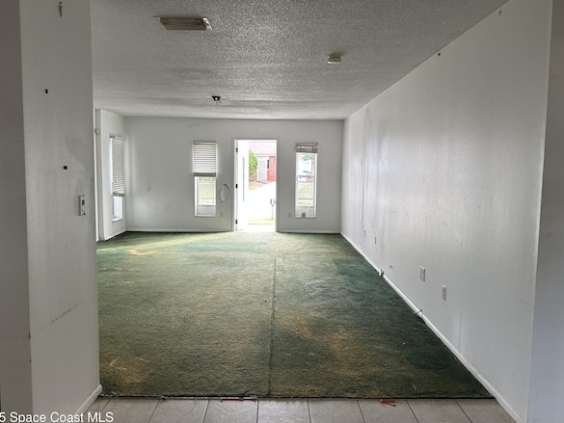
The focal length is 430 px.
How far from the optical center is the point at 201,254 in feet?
20.9

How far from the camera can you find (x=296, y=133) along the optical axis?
8421mm

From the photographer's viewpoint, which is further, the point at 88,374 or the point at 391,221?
the point at 391,221

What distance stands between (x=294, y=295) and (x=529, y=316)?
2.54m

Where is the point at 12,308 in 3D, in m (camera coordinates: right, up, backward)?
(-1.13, -0.41, -1.78)

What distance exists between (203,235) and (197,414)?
19.5 feet

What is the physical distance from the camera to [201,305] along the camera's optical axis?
4.03m

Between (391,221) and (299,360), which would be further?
(391,221)

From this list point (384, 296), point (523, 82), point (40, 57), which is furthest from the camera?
point (384, 296)

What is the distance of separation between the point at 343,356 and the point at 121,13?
105 inches

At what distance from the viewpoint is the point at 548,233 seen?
2100 millimetres

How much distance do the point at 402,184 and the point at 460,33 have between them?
176 cm

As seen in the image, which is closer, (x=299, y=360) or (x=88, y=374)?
(x=88, y=374)

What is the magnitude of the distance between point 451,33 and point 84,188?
259cm

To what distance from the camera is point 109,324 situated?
11.7ft

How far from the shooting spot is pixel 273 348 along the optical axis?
3127mm

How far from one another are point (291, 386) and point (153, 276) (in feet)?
9.88

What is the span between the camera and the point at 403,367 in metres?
2.86

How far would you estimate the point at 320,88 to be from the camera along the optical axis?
4.98 m

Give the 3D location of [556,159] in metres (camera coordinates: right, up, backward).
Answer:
(1.32, 0.25, -2.08)

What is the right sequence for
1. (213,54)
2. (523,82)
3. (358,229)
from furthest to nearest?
(358,229)
(213,54)
(523,82)

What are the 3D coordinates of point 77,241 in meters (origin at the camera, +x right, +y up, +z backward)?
(-1.08, -0.16, -2.25)

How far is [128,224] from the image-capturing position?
8569 mm
